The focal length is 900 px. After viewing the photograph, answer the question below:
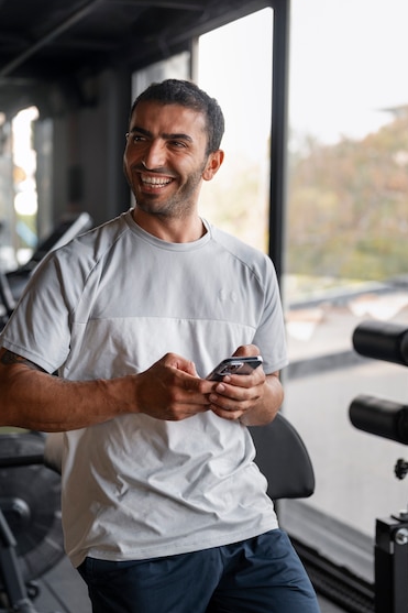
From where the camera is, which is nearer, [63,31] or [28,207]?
[63,31]

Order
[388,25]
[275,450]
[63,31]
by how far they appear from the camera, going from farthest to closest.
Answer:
1. [63,31]
2. [388,25]
3. [275,450]

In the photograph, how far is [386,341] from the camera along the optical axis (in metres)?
2.22

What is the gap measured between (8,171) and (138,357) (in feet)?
23.2

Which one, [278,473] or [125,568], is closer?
[125,568]

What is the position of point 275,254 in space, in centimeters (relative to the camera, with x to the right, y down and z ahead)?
(32, -23, 398)

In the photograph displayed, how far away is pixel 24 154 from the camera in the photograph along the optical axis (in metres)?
8.03

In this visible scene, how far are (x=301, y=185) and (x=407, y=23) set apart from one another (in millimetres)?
895

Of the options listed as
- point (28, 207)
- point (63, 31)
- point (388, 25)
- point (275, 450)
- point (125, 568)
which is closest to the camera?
point (125, 568)

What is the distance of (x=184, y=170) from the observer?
168 cm

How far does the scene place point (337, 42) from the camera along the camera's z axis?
3734 mm

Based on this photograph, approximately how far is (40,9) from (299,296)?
2385 mm

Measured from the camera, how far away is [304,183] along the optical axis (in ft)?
13.0

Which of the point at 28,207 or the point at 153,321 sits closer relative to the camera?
the point at 153,321

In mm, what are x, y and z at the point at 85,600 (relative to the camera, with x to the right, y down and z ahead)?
(-457, 1130, 3481)

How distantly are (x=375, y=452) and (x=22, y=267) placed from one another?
6.03 ft

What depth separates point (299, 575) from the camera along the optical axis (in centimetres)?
173

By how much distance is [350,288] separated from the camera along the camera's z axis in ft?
12.5

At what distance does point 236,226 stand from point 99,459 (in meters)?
3.03

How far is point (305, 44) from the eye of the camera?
384cm

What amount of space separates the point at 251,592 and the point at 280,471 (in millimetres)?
334

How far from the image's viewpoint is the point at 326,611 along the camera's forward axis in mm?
3347

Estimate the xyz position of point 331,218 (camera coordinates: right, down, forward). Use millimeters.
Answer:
(543, -375, 3842)
